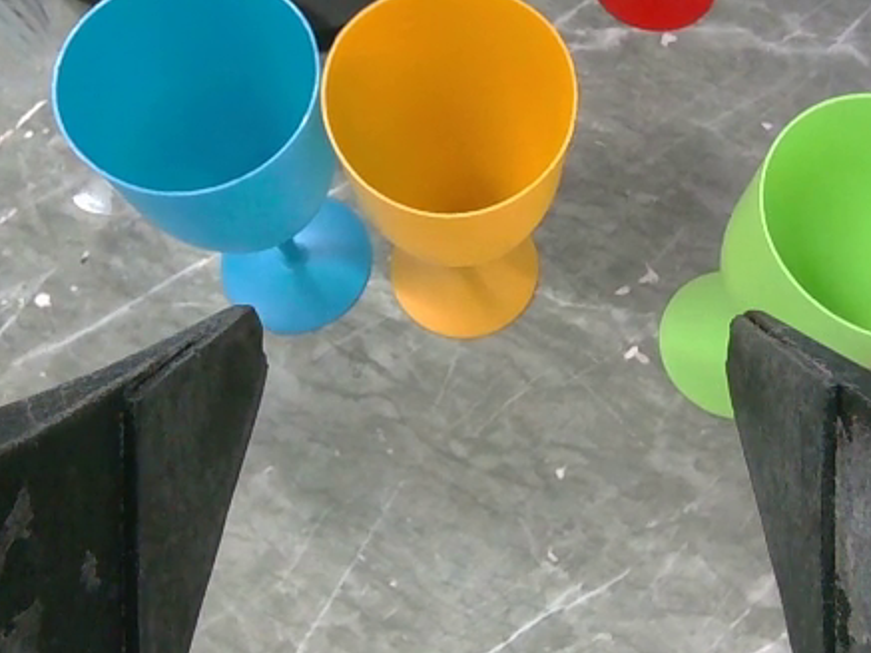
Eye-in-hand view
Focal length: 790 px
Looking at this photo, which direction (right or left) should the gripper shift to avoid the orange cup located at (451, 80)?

right

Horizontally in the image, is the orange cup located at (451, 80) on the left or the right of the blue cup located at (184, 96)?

right

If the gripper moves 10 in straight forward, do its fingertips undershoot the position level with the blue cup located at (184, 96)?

no

